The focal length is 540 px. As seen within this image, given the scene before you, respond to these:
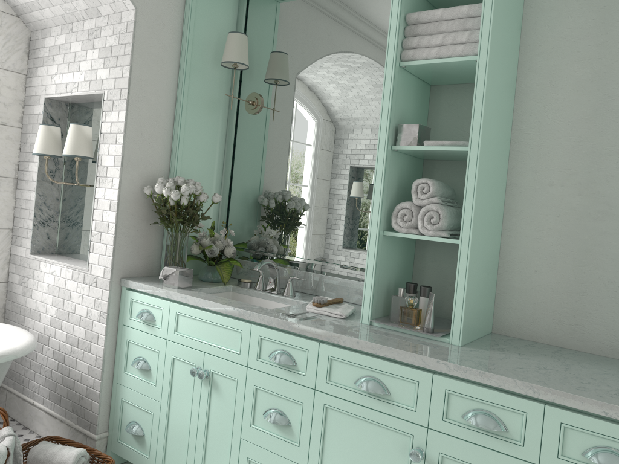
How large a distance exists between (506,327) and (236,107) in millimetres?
2241

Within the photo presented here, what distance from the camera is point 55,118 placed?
3.76 meters

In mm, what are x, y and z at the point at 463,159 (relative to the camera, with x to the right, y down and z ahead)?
(785, -254, 2733)

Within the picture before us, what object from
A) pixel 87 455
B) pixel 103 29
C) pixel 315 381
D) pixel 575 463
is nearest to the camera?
pixel 575 463

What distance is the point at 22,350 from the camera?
2.95 metres

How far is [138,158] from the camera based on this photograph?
3.25m

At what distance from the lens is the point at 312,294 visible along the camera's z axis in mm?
3268

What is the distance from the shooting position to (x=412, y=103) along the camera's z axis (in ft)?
9.00

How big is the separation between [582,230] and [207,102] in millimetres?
2391

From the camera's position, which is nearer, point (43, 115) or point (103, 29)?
point (103, 29)

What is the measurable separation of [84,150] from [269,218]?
1.22 m

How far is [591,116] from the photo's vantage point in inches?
96.3

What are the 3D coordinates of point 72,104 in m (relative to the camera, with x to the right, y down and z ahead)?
(-1.69, -0.75, 3.82)

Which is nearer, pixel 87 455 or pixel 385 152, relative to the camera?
pixel 385 152

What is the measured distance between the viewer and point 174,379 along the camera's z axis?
115 inches

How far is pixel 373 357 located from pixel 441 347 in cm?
30

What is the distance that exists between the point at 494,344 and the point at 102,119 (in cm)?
256

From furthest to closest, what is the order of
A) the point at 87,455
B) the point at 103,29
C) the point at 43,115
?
the point at 43,115 → the point at 103,29 → the point at 87,455

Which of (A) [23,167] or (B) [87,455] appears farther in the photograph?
(A) [23,167]

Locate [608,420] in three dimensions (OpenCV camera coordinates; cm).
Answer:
(98, 69, 176)

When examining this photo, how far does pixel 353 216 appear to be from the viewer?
3.14m

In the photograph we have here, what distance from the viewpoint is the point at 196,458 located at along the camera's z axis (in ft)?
9.14

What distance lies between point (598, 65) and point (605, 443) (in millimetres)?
1623
